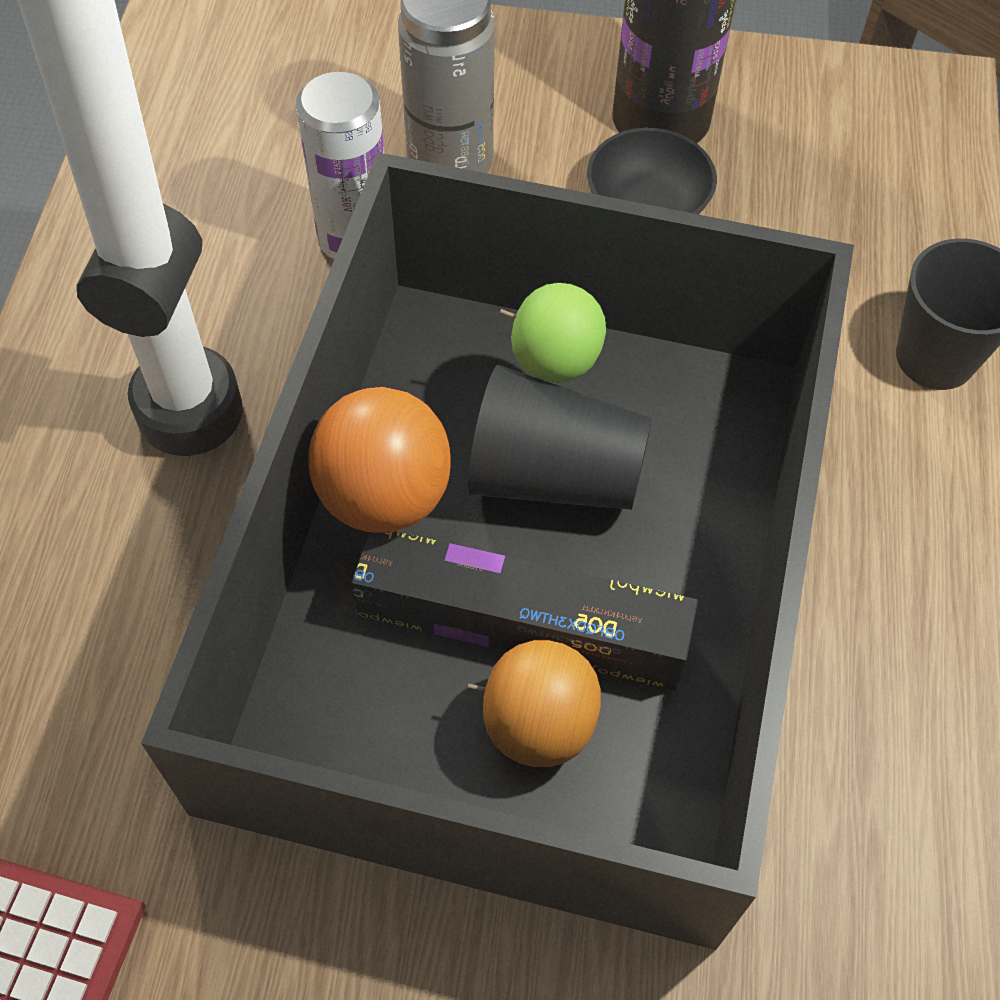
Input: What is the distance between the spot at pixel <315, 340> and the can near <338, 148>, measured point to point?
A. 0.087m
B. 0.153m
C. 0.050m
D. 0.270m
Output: B.
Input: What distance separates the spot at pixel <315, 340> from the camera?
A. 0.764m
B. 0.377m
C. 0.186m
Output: A.
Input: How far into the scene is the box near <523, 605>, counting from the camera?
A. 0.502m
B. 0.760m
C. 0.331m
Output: B.
